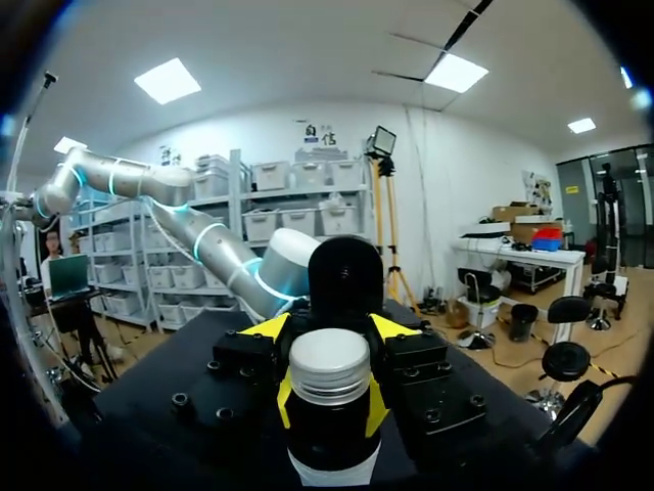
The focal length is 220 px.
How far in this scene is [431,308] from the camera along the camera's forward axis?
2163mm

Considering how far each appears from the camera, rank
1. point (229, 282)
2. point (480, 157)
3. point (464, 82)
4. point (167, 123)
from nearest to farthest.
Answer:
point (229, 282)
point (464, 82)
point (167, 123)
point (480, 157)

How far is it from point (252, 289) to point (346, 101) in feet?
8.14

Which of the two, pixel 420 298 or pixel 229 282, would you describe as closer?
pixel 229 282

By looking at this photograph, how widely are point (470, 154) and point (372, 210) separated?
5.815 ft

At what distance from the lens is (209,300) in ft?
5.47

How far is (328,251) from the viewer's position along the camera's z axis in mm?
185

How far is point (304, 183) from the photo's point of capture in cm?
172.9

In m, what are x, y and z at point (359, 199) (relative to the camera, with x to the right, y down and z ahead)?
(0.248, -0.438, 2.013)

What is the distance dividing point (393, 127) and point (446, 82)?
0.84 meters

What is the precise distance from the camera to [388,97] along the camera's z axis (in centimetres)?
201.0

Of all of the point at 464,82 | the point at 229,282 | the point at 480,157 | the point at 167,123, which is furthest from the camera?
the point at 480,157

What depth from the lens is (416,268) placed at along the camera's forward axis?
7.302 feet

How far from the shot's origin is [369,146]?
1515mm

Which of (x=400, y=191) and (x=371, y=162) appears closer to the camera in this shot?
(x=371, y=162)

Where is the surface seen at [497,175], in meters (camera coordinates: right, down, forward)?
(2.295, -0.986, 2.250)

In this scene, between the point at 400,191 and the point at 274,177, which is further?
the point at 400,191

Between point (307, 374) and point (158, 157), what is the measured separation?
3055 millimetres

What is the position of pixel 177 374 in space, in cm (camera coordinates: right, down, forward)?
(-25.7, 21.3, 23.7)

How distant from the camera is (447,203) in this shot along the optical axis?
2210 millimetres

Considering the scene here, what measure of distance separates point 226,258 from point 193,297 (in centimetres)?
177.3

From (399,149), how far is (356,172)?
32.01 inches

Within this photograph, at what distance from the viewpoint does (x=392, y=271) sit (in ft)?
6.42
